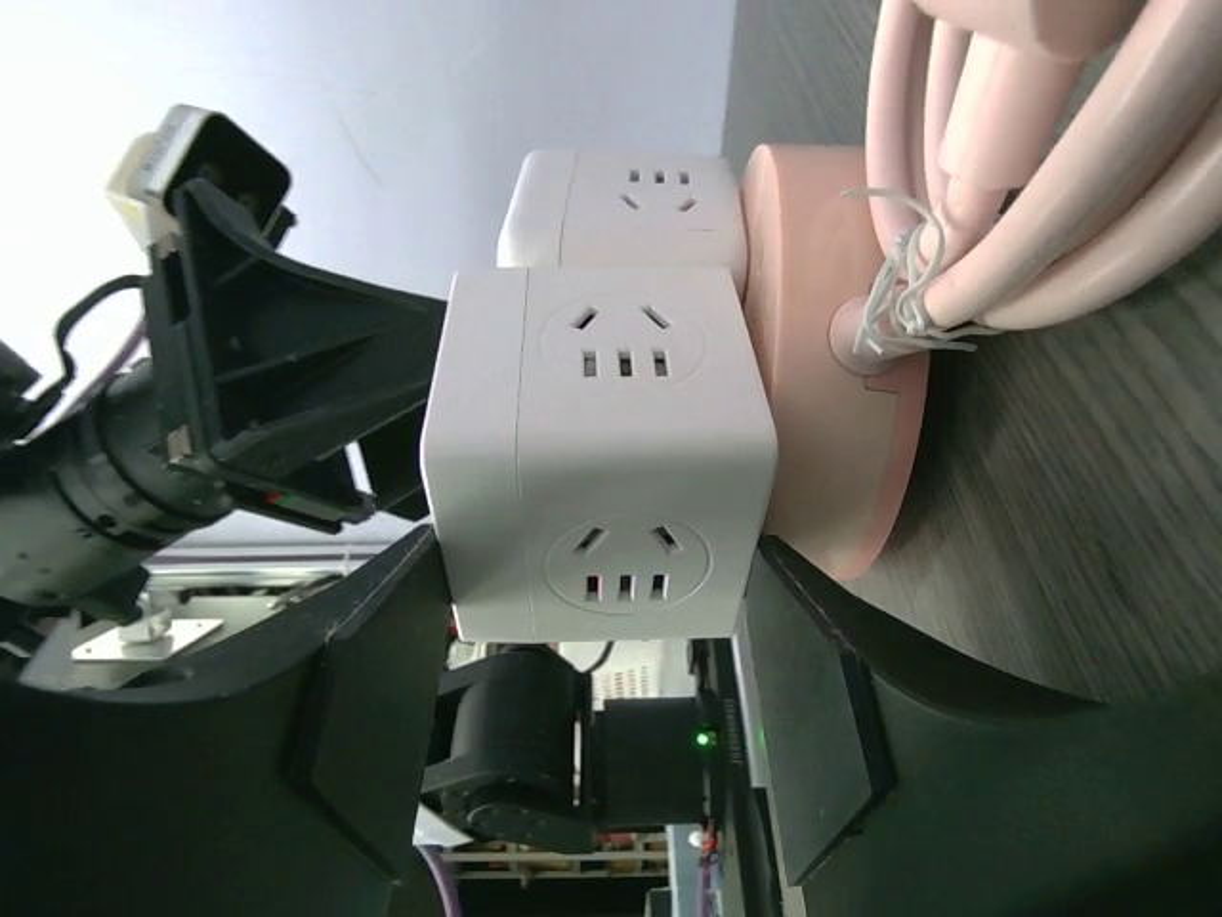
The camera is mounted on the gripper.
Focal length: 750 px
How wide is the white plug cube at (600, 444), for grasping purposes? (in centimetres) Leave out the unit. 5.6
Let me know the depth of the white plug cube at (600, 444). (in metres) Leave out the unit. 0.120
